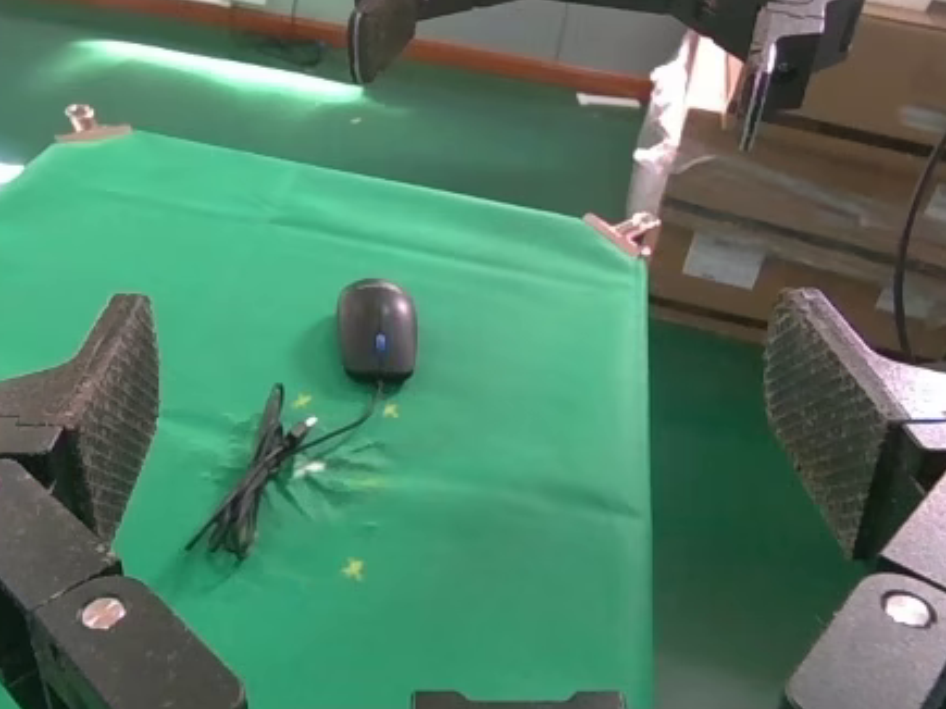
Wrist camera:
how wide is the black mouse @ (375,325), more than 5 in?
Nope

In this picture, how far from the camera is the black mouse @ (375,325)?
27.1 in

